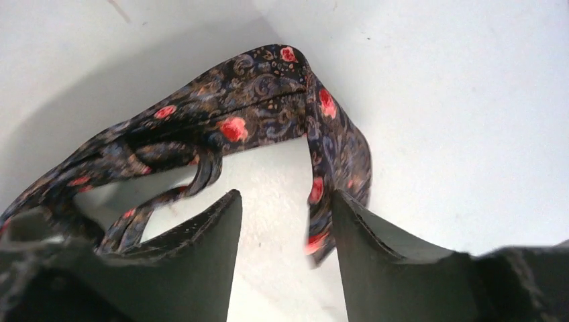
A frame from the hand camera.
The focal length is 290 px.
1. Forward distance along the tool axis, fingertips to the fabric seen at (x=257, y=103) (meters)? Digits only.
0.069
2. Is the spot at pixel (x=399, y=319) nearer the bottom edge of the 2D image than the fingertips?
yes
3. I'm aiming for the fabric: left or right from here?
left
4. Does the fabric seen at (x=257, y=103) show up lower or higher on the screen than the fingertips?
higher
